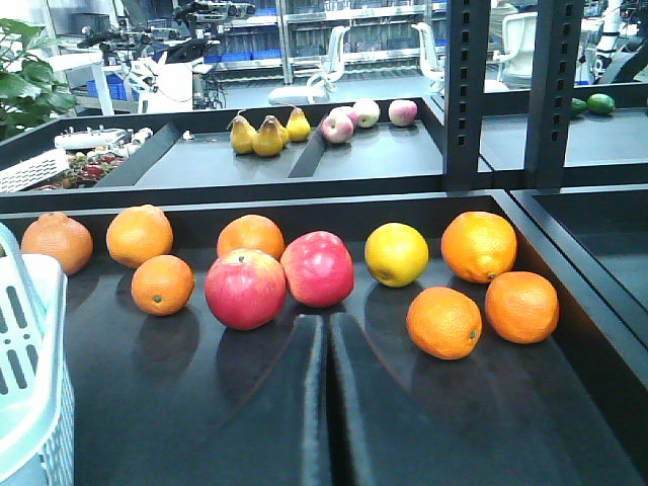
To make the lemon's bounding box enclose the outermost apple as well, do you extend it on the right or left side? -> left
From the camera's view, the space between the outermost apple and the lemon lies on which side of the outermost apple, right or left? -> right
